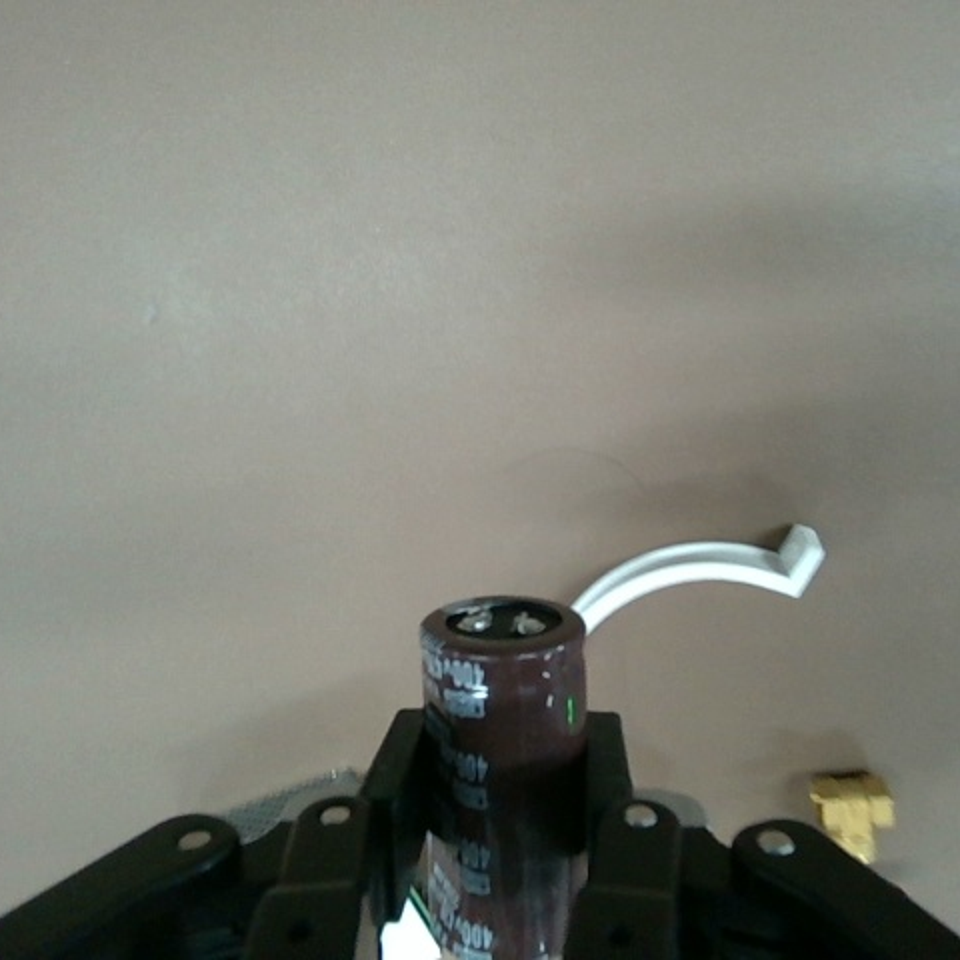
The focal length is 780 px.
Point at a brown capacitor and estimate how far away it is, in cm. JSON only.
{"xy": [505, 695], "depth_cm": 12.7}
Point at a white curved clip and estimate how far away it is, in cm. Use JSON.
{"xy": [785, 571], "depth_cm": 34.8}
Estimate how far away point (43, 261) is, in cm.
34.0
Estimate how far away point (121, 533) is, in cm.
37.5
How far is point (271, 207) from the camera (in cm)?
33.1
